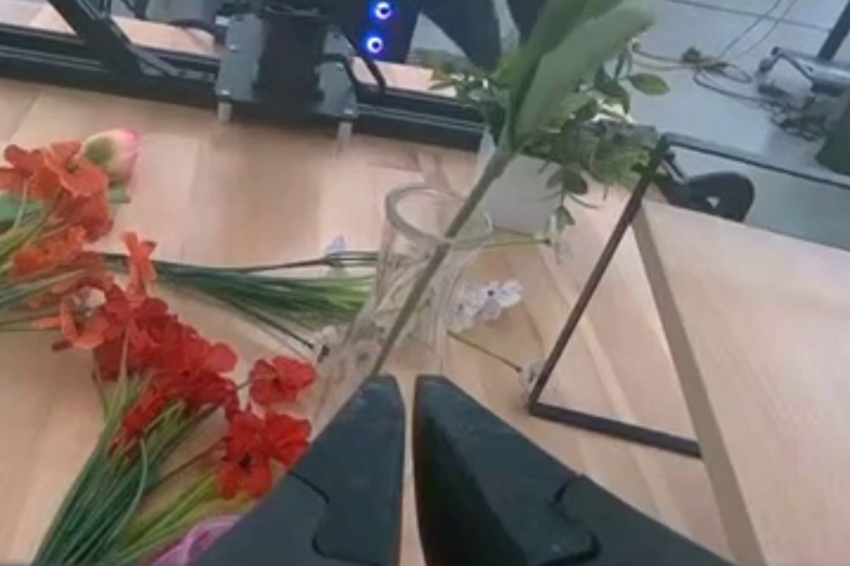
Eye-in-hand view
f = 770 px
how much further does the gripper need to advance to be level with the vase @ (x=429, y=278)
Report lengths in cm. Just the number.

19.6

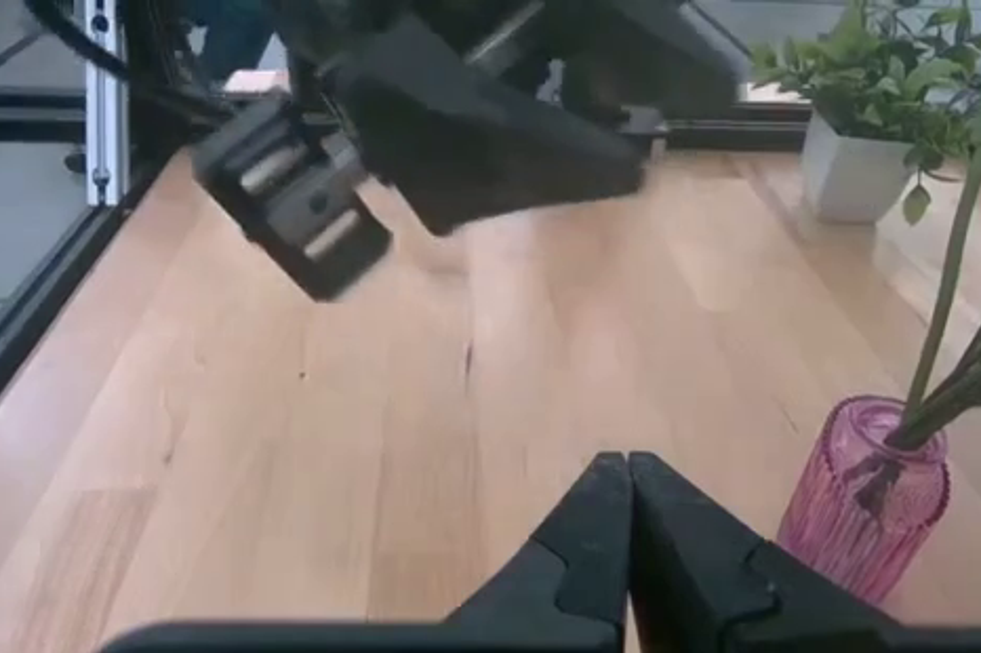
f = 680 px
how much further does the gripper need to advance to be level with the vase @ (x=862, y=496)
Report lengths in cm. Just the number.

10.7

